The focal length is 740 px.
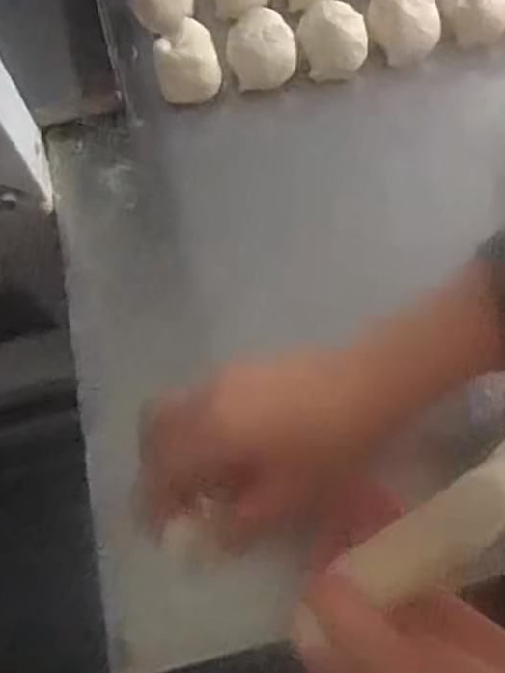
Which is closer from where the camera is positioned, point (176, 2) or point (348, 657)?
point (348, 657)

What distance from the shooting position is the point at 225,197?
0.52 m

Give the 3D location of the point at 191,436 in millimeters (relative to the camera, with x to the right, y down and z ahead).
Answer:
(-29, 48, 373)

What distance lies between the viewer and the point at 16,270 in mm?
555

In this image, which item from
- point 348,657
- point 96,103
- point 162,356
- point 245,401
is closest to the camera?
point 348,657

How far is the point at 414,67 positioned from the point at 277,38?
10.1 centimetres

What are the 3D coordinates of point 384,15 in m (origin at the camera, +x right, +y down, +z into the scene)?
(0.092, -0.223, 0.487)

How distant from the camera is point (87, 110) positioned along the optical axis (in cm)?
48.2

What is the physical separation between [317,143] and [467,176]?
0.11 m

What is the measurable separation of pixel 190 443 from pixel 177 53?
0.858ft

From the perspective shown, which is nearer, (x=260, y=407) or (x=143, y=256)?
(x=260, y=407)

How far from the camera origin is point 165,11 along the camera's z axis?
0.51 m

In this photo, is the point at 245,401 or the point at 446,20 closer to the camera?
the point at 245,401

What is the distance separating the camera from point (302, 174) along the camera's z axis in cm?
50.9

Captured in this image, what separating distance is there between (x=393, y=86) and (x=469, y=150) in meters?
0.07

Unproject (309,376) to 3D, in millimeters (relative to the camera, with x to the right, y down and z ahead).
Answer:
(29, 19, 367)

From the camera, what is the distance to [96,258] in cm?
52.1

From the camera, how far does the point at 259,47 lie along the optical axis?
479 mm

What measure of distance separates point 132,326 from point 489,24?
1.101 ft

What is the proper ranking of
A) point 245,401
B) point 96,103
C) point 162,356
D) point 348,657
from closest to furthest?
point 348,657, point 245,401, point 96,103, point 162,356

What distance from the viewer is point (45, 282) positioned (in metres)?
0.57

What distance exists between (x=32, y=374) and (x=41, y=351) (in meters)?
0.04

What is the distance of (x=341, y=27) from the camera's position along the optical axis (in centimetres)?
48.5
